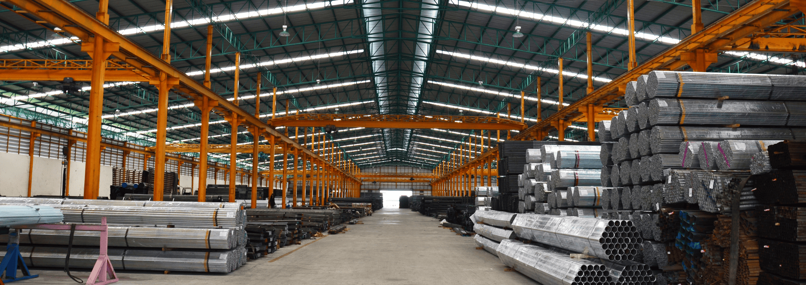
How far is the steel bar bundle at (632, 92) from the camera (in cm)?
743.4
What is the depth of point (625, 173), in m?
7.355
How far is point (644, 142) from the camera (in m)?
6.852
